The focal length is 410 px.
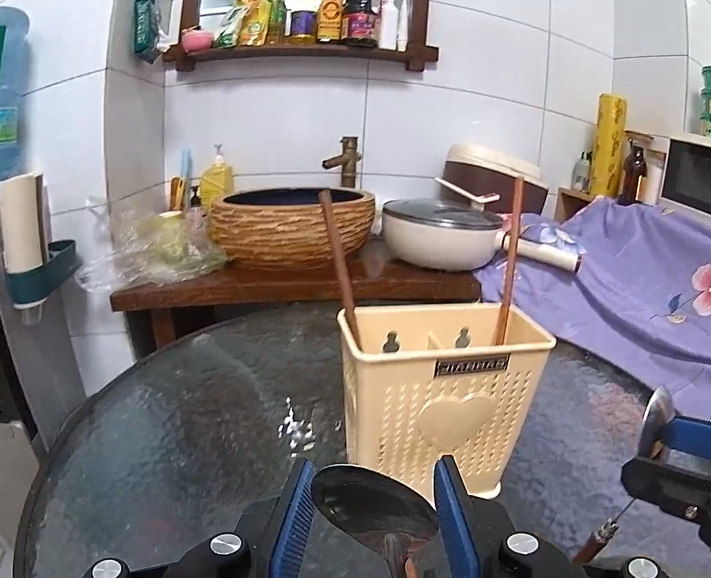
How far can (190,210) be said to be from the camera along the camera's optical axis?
3.361 ft

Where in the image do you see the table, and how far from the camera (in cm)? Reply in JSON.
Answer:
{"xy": [164, 446], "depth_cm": 36.1}

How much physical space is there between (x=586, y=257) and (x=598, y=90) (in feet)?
2.751

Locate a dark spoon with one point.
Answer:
[373,507]

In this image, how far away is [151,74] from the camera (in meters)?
0.900

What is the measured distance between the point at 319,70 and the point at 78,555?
3.979 feet

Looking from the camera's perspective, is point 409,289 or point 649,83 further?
point 649,83

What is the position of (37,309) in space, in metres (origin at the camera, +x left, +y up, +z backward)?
(0.596, -0.007, -0.601)

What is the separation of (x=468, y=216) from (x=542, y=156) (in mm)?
615

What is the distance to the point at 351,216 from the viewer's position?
0.853m

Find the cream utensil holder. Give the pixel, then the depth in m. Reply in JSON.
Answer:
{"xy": [442, 392], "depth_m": 0.251}

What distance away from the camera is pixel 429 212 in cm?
87.3

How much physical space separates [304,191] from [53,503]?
3.150 ft

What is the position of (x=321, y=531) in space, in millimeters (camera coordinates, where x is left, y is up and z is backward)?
(29, -187, -278)

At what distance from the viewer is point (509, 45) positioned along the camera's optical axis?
1.107 meters

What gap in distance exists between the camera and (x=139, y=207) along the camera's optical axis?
3.060 ft

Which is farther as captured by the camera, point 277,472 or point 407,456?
point 277,472

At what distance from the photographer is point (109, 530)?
0.833 feet

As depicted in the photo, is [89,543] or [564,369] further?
[564,369]

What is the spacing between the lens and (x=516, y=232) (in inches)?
12.48
